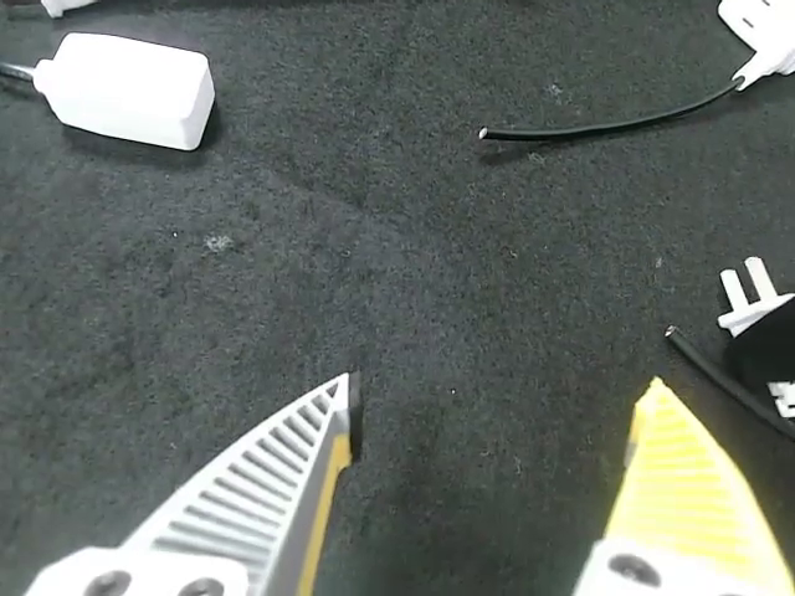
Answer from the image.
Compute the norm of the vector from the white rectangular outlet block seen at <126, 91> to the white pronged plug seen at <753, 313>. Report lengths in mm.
222 millimeters

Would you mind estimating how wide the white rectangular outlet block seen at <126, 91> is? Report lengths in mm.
33 millimeters

